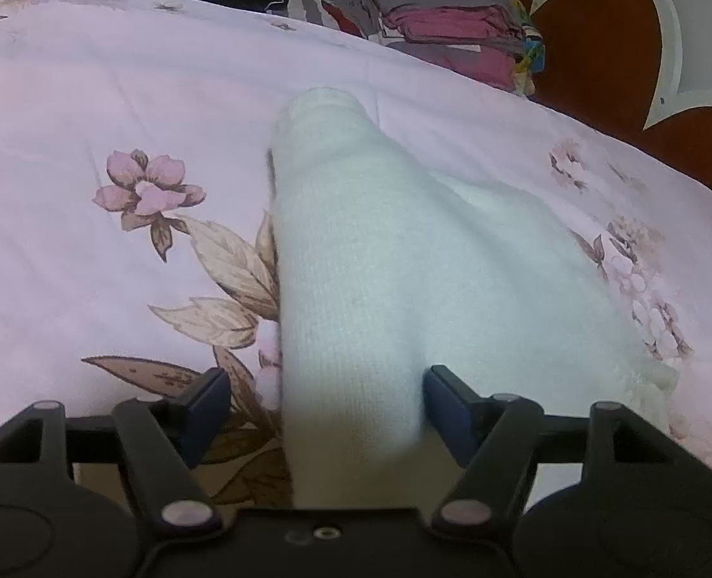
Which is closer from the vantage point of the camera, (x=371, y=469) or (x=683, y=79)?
(x=371, y=469)

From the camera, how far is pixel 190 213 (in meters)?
0.20

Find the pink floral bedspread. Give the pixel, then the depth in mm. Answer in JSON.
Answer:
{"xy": [21, 248], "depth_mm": 149}

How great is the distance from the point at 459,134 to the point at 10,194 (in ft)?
1.07

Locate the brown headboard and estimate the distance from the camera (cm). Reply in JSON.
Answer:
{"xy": [594, 45], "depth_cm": 120.1}

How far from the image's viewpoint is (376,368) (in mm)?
149

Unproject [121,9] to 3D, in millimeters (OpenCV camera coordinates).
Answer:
(-186, -223, 295)

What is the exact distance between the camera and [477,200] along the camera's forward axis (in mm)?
254

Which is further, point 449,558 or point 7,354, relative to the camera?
point 7,354

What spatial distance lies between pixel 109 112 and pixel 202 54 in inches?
3.99

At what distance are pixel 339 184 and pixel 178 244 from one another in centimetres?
7.2

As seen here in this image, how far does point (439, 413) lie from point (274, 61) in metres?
0.28

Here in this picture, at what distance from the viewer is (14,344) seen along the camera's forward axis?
0.422 feet

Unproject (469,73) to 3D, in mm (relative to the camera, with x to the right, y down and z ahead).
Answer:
(324, -595, 1196)

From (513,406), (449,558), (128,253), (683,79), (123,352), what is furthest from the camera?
(683,79)

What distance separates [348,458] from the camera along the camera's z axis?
0.14 meters

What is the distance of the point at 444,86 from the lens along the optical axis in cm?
42.1

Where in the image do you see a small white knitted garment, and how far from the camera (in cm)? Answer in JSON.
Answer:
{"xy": [371, 267], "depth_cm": 16.9}

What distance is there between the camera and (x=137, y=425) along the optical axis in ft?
0.29

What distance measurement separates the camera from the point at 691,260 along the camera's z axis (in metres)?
0.48
